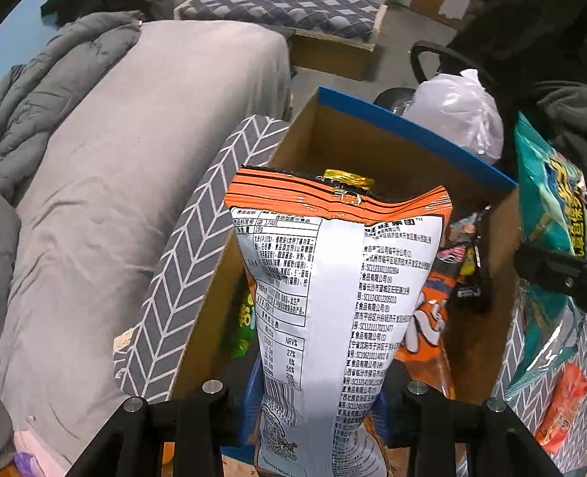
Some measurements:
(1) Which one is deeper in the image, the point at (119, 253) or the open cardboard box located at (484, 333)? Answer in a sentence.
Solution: As for the open cardboard box located at (484, 333) and the point at (119, 253), the farther away is the point at (119, 253).
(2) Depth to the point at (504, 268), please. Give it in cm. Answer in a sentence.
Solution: The range from the camera to the point at (504, 268) is 18.8 cm.
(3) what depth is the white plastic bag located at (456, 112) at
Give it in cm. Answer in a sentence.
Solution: The depth of the white plastic bag located at (456, 112) is 44.4 cm.
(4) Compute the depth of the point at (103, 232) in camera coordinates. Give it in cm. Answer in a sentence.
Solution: Along the camera's viewing axis, the point at (103, 232) is 54.3 cm out.
